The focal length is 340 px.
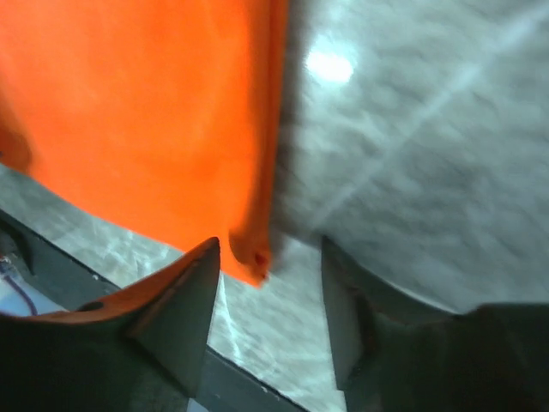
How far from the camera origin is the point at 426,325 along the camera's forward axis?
42 mm

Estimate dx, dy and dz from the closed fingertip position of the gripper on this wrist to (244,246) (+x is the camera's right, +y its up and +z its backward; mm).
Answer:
(-12, -2, -11)

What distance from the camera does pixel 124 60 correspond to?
0.144 metres

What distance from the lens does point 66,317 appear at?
6.3cm

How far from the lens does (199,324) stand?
0.111 m

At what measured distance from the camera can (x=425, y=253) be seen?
0.128 m

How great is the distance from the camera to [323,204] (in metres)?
0.139

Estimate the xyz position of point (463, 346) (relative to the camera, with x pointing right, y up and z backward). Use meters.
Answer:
(0.020, -0.016, -0.037)

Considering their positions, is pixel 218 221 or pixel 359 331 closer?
pixel 359 331

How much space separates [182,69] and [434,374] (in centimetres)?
12.9

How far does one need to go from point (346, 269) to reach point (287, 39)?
0.076m

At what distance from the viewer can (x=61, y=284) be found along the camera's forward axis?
14.51 inches

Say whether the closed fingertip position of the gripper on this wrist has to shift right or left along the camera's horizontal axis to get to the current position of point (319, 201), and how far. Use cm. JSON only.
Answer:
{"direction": "right", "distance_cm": 2.1}

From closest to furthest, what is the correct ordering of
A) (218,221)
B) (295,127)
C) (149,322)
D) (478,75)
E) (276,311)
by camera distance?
1. (149,322)
2. (478,75)
3. (295,127)
4. (218,221)
5. (276,311)

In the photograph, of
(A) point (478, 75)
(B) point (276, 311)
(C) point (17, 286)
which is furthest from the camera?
(C) point (17, 286)

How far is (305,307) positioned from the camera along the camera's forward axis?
7.14 inches

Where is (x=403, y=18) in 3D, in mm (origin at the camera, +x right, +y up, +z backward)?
(34, 51, -92)

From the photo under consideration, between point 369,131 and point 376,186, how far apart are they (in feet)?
0.069

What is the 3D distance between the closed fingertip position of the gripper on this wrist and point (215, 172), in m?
0.040

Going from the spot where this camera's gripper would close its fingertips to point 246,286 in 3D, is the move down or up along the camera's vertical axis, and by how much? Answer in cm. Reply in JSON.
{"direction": "down", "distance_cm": 3.0}

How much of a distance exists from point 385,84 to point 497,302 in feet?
0.296

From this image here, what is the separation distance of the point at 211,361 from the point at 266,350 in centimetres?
8.1

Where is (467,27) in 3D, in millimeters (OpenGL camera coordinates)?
(48, 46, -86)

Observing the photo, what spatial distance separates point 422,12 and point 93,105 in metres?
0.161

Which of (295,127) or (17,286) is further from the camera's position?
(17,286)

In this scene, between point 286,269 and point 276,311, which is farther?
point 276,311

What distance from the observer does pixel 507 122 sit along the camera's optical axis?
0.093 m
